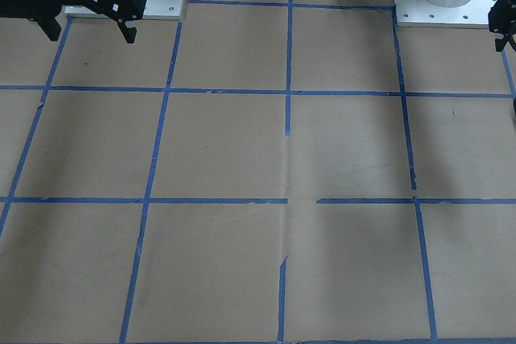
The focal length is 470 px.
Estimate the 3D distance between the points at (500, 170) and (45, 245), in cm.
82.9
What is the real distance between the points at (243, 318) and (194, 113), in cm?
40.4
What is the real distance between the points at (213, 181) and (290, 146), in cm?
15.8
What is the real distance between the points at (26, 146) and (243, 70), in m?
0.43
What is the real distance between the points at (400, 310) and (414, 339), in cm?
4.8
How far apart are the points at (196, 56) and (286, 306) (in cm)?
54.8
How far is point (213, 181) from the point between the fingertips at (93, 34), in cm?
37.4
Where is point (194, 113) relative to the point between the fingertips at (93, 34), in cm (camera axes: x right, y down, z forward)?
1.9, 8.2, 37.0
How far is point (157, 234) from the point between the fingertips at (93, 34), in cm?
38.1
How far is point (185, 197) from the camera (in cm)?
84.6
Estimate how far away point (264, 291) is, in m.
0.77
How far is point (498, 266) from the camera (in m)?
0.81
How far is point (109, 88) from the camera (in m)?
0.95
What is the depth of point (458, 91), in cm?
99.2
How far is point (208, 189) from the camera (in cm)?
86.1
